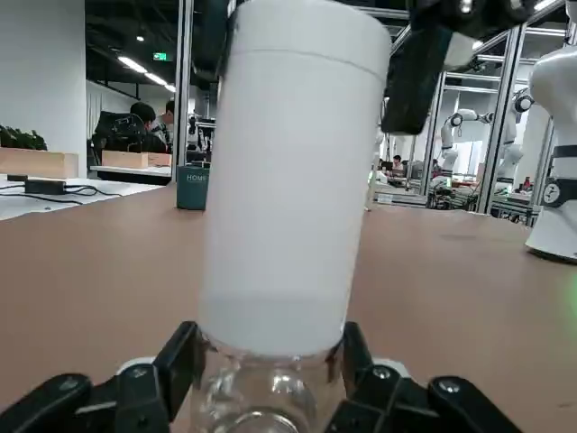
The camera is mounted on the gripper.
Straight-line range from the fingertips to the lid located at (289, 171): 8.0 cm.
